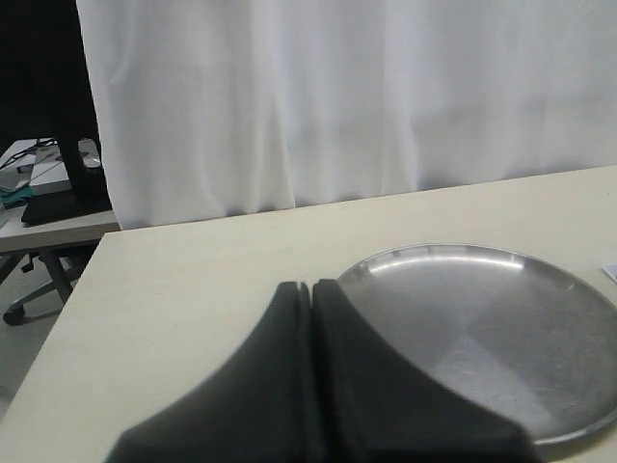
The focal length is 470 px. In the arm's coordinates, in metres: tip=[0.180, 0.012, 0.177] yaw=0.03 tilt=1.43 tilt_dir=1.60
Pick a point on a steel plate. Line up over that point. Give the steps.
Steel plate: at (501, 329)
Spot straight below the gripper: below the picture
Error right in the picture ≈ 0.160 m
Error up in the picture ≈ 0.229 m
Picture right, in the arm's axes = (cos(yaw), sin(yaw)) = (cos(0.03), sin(0.03)) = (1.000, 0.030)
Picture up, in the arm's axes = (-sin(yaw), cos(yaw)) = (-0.030, 1.000)
Move = error right × picture right + error up × picture up = 0.160 × (1.000, 0.030) + 0.229 × (-0.030, 1.000) = (0.153, 0.234) m
Goal = tip + move = (0.180, 0.012) + (0.153, 0.234) = (0.333, 0.246) m
Distance to move = √(0.153² + 0.234²) = 0.280 m
Lined up before the move (within 0.02 m)? 0.280 ≥ 0.02, so no
